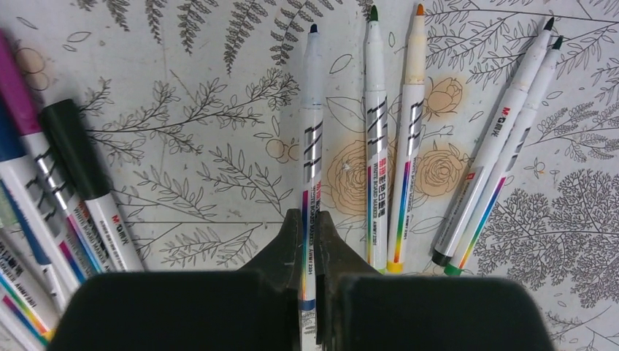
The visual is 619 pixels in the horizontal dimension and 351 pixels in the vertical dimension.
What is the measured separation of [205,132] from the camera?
14.5 cm

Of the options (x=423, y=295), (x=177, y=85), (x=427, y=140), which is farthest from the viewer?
(x=427, y=140)

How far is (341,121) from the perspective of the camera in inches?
6.02

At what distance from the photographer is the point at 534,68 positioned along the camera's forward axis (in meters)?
0.151

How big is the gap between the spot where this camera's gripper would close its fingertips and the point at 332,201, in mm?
20

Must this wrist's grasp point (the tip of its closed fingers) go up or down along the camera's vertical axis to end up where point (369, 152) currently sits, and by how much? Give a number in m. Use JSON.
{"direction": "up", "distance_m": 0.031}

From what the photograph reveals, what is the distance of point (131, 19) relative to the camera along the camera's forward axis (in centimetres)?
12.7

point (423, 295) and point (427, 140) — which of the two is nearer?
point (423, 295)

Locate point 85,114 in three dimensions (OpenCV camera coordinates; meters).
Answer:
(-0.098, -0.028, 0.135)

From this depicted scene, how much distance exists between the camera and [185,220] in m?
0.156

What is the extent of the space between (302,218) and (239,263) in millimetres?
57

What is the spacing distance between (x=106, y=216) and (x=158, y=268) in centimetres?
3.8

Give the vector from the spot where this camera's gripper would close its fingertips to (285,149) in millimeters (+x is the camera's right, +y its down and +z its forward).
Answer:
(-12, -33, 4)

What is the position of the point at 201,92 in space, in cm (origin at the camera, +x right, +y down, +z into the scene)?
(-4.9, -3.8, 14.0)

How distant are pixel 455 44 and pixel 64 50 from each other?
0.563 feet

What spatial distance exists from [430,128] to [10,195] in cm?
18.7

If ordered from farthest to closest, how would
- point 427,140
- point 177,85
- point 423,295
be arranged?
1. point 427,140
2. point 177,85
3. point 423,295

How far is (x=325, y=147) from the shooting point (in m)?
0.155

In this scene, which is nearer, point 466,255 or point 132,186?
point 132,186

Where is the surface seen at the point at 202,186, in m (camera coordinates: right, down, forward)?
(-0.053, 0.003, 0.152)

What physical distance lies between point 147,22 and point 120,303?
132 millimetres

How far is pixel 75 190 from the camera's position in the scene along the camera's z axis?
0.449 feet

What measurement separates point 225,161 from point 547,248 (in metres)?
0.202

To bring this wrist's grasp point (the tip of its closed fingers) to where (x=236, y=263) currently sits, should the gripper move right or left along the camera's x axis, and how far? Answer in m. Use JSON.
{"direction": "left", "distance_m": 0.039}

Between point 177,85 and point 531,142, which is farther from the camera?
point 531,142

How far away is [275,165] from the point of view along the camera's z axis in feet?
0.507

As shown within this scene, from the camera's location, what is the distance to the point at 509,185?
7.02 inches
